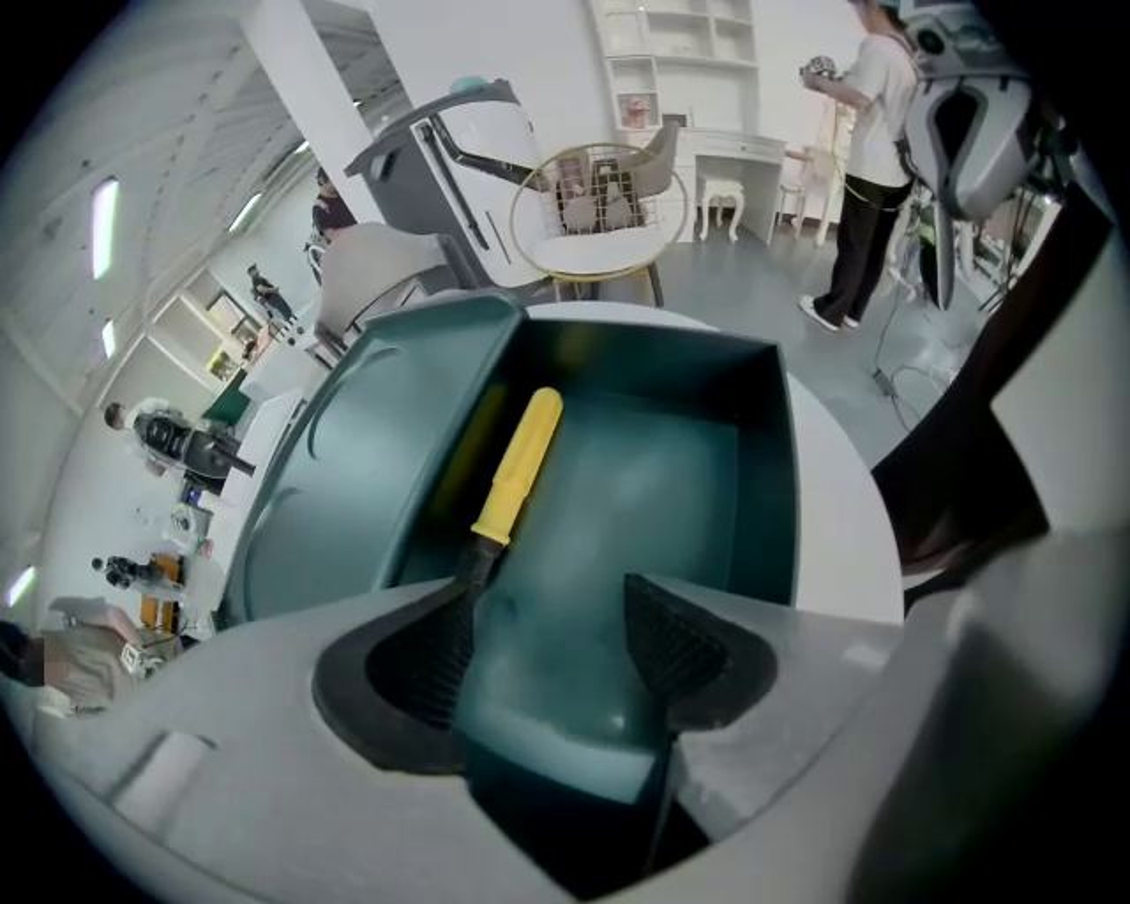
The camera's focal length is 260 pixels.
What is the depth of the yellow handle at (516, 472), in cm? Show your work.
Physical size ≈ 9.4 cm
Opposite edges: (487, 541), (553, 388)
Apparent size = √((553 - 487)² + (541 - 388)²) = 167 px
Distance from the camera = focal length × physical size / apparent size = 260 × 9.4 / 167 = 14.6 cm
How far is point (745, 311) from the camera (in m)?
1.086
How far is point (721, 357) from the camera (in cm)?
11.4
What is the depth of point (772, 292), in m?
1.108
